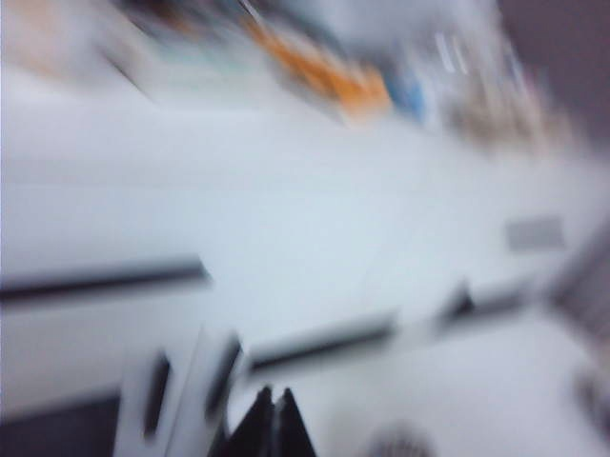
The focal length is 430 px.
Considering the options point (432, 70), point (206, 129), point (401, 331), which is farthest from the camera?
point (401, 331)

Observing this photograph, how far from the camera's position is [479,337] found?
75.9 cm

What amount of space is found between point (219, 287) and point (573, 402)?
0.628m

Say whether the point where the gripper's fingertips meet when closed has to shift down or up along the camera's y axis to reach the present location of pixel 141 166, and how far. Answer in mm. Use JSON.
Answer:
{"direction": "up", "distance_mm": 80}

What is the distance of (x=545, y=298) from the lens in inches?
36.68

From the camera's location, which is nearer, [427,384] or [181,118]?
[181,118]

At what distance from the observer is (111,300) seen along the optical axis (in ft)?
1.160

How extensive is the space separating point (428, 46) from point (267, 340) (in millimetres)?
395

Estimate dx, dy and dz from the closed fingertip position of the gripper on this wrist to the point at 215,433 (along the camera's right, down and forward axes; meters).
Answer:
(-0.126, 0.246, 0.508)

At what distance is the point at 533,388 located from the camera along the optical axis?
2.287 feet

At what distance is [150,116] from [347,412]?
42.2 centimetres

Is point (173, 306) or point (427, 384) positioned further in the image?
point (427, 384)

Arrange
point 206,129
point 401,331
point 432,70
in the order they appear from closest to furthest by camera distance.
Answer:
point 206,129
point 432,70
point 401,331

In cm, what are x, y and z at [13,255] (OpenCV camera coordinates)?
(-19.6, 1.7, 28.4)

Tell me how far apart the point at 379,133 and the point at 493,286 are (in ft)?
1.354

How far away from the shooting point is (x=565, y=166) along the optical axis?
57.8 centimetres

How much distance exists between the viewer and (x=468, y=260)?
62.3 cm

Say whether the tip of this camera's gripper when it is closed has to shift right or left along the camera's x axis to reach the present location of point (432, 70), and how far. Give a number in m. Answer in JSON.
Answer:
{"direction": "right", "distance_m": 0.145}

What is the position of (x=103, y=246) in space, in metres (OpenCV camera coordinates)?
(-0.151, 0.012, 0.313)

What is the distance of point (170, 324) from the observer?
0.408 m

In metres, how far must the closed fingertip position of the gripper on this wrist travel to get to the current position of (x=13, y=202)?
0.244

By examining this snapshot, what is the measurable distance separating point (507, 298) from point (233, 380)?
53.7 centimetres

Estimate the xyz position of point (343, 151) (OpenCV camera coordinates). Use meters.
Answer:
(0.028, -0.070, 0.388)

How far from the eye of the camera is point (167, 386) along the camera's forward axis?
1.546 feet

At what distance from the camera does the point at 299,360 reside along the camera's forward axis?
1.926 feet

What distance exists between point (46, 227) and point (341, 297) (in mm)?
333

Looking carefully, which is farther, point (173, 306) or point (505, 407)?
point (505, 407)
